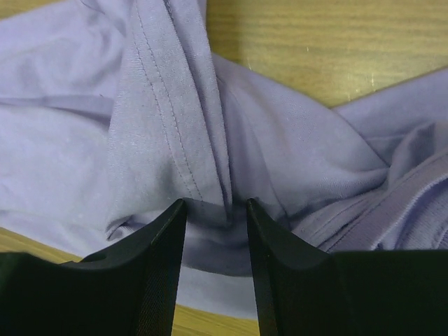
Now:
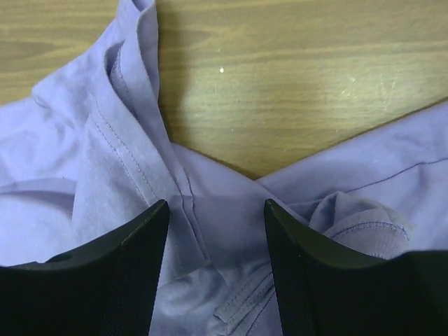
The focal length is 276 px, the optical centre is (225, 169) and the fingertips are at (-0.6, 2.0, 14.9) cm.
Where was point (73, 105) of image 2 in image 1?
[126, 3]
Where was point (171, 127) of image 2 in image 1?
[234, 41]
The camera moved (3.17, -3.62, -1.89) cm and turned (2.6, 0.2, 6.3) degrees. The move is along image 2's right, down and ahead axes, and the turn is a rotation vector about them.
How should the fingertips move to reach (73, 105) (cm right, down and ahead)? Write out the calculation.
In image 1: (126, 3)
Lens distortion: small
Corrected for the turn = (126, 3) rotated by (-2.6, -0.2, -6.3) degrees = (111, 31)
Disparity in y = 31 - 105 = -74 px
Pixels from centre = 31 - 169 = -138 px
Depth = (focal length * move down - pixels from centre * move ahead) / disparity = (276 * (-3.62) - (-138) * (-1.89)) / (-74) = (-999.12 - 260.82) / (-74) = -1259.94 / (-74) = 17.0 cm
Right of the camera = (x - centre x) * depth / focal length = (73 - 225) * 17.0 / 276 = -9.4 cm
Down from the camera = (y - centre y) * depth / focal length = (105 - 169) * 17.0 / 276 = -3.9 cm
Offset = (right, down, depth) - fingertips = (-9.4, -3.9, 17.0) - (-0.6, 2.0, 14.9) = (-8.8, -5.9, 2.1) cm
Between the fingers? no
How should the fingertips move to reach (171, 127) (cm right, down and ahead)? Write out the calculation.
In image 1: (234, 41)
Lens distortion: small
Corrected for the turn = (234, 41) rotated by (-2.6, -0.2, -6.3) degrees = (220, 56)
Disparity in y = 56 - 127 = -71 px
Pixels from centre = 56 - 169 = -113 px
Depth = (focal length * move down - pixels from centre * move ahead) / disparity = (276 * (-3.62) - (-113) * (-1.89)) / (-71) = (-999.12 - 213.57) / (-71) = -1212.69 / (-71) = 17.1 cm
Right of the camera = (x - centre x) * depth / focal length = (171 - 225) * 17.1 / 276 = -3.3 cm
Down from the camera = (y - centre y) * depth / focal length = (127 - 169) * 17.1 / 276 = -2.6 cm
Offset = (right, down, depth) - fingertips = (-3.3, -2.6, 17.1) - (-0.6, 2.0, 14.9) = (-2.7, -4.6, 2.2) cm
Between the fingers? no
